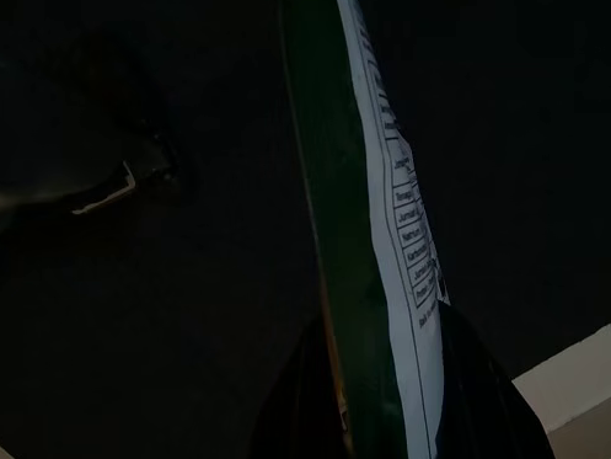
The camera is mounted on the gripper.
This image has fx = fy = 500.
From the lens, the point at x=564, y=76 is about 53 centimeters away.
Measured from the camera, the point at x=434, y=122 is 53 centimeters away.
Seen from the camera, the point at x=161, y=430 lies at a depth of 58 centimeters.
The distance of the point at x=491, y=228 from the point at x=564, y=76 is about 19 centimeters.
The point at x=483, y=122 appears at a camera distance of 53 centimeters.
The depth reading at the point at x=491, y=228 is 56 centimeters.
